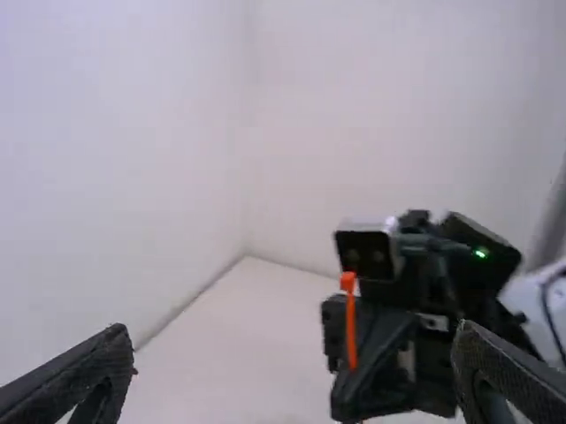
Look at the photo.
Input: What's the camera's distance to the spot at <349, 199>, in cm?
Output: Approximately 94.6cm.
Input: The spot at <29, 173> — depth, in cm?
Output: Approximately 42.5cm.
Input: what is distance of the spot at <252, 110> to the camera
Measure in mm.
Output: Approximately 950mm.
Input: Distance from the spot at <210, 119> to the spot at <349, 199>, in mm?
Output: Approximately 418mm.
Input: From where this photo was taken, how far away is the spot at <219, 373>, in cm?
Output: Approximately 63.0cm.
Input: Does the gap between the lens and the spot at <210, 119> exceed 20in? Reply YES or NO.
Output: YES.
